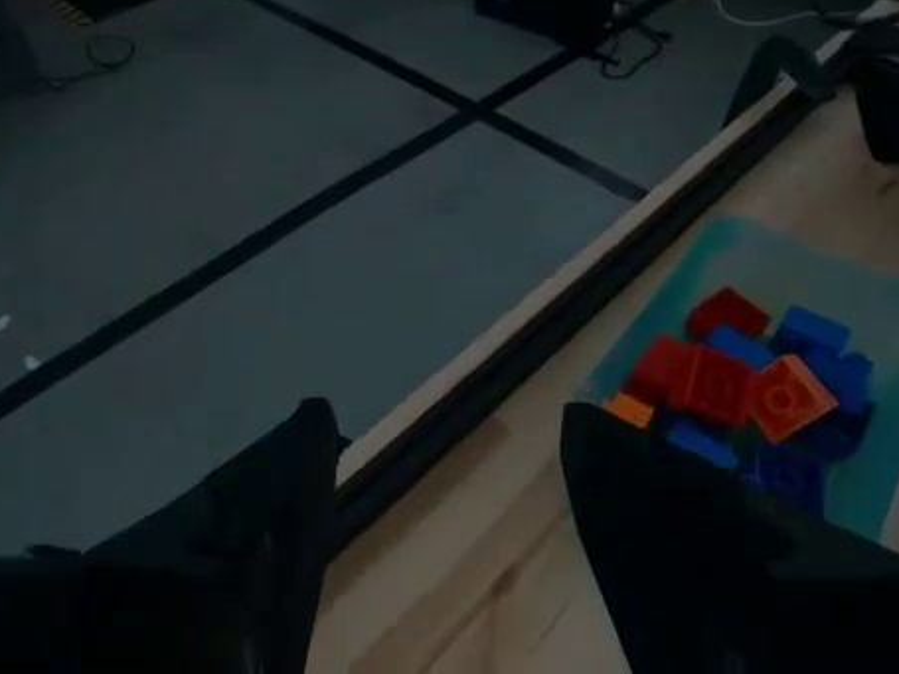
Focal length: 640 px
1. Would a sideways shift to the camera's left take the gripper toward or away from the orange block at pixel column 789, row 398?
away from
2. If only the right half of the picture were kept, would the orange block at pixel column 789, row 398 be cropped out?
no
